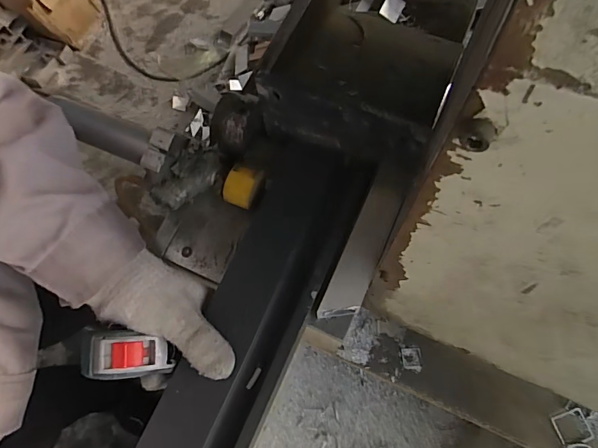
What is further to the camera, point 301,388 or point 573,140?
point 301,388

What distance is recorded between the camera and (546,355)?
0.35 meters

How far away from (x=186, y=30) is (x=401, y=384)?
1.43 meters

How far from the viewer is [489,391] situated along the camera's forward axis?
1.913 feet

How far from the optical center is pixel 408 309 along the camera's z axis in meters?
0.42

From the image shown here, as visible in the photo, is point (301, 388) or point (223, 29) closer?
point (301, 388)

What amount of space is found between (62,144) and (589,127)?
362mm

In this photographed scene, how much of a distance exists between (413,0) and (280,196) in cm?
53.8

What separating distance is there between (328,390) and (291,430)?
0.10 meters

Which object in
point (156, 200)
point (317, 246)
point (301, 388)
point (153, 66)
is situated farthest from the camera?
point (153, 66)

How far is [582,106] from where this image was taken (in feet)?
0.37

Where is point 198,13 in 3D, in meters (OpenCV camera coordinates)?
(-0.372, -0.783, 1.555)

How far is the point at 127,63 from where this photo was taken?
1.51 meters

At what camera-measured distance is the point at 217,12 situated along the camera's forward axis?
154.7cm

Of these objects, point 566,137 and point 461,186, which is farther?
point 461,186

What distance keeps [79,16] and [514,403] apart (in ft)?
5.51

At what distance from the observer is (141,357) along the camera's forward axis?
12.94 inches

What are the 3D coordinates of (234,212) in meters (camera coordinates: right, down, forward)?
(-0.064, -0.012, 0.414)

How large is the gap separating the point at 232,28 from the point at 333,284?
140.2cm

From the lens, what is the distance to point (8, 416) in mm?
404

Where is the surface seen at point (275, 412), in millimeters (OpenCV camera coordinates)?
(-44, 352, 781)

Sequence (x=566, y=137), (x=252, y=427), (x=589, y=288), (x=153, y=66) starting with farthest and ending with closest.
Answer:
(x=153, y=66), (x=252, y=427), (x=589, y=288), (x=566, y=137)

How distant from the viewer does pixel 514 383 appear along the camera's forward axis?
58.2cm
